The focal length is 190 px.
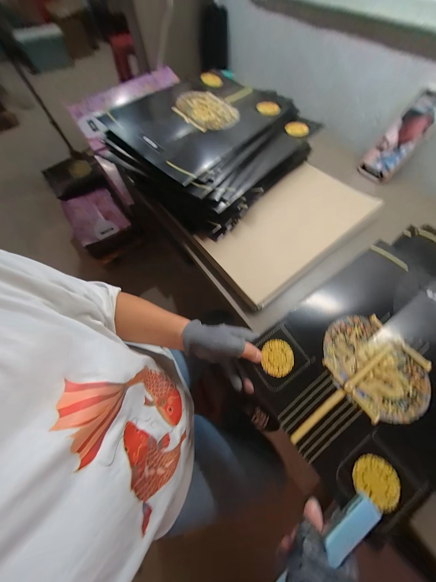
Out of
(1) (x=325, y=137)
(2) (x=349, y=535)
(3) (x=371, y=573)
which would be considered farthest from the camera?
(3) (x=371, y=573)

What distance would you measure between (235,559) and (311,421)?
1.032m

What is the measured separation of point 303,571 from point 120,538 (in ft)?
0.648

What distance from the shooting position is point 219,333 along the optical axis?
1.002ft

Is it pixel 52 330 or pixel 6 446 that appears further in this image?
pixel 52 330

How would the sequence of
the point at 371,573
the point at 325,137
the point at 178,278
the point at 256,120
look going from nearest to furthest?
the point at 256,120 < the point at 325,137 < the point at 371,573 < the point at 178,278

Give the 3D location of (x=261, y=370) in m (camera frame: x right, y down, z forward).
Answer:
(0.069, 0.126, 0.298)

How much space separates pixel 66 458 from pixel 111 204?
1.412 m

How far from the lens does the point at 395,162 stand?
0.461m

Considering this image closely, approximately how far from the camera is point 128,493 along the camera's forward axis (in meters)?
0.187

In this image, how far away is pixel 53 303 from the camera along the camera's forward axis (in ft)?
0.739

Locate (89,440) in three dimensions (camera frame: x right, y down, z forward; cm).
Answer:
(-11.9, 13.9, 17.4)

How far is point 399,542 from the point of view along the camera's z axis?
1.411 feet

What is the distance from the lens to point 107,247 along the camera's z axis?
125.0cm

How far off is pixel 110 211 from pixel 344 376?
4.778 feet

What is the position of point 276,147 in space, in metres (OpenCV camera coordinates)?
(0.137, -0.335, 0.439)

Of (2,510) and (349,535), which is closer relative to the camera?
(2,510)

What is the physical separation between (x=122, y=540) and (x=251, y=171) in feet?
1.851

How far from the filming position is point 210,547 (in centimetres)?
81.4

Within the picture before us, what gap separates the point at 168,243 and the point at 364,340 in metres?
1.138

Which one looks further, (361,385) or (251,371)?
(251,371)

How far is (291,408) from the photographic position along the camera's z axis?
0.947 ft

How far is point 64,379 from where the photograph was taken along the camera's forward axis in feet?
0.611
